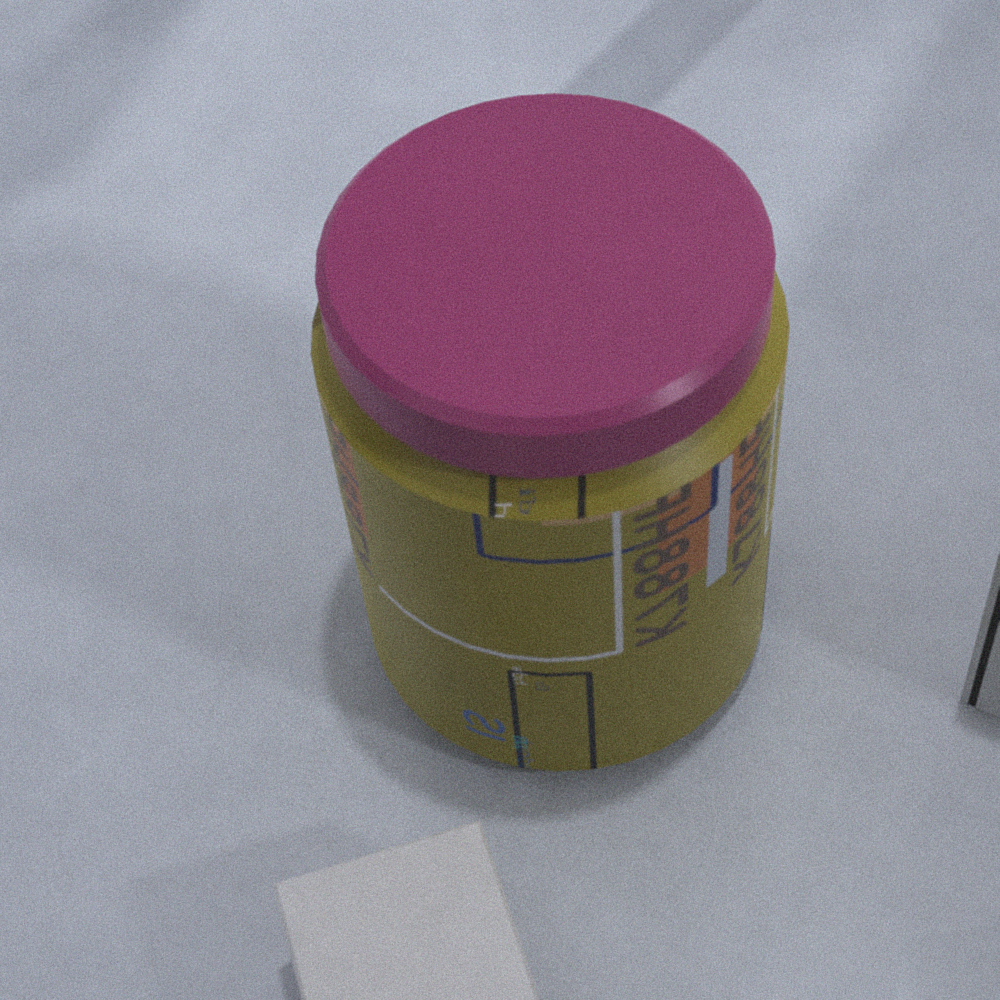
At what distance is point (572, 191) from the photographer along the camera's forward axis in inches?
12.58

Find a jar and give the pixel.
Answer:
(555,422)

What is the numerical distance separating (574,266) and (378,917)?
11.7 centimetres

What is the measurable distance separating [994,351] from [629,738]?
0.137 metres

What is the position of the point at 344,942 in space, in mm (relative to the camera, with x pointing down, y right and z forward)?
(76, -27, 329)

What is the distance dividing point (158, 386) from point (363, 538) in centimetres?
12.1

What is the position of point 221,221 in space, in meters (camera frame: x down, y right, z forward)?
(-0.069, -0.069, 0.476)

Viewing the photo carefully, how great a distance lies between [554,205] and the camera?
1.043ft

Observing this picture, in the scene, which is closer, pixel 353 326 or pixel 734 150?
pixel 353 326

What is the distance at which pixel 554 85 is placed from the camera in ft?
1.630

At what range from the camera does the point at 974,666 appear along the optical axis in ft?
1.222

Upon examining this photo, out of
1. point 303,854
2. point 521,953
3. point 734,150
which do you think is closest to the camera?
point 521,953

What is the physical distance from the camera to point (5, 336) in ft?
1.504

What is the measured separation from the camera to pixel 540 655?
1.114ft

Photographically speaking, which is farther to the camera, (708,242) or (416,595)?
(416,595)

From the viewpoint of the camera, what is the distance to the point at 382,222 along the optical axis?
31.8 cm

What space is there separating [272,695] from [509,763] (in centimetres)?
5.4

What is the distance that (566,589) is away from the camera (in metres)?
0.322
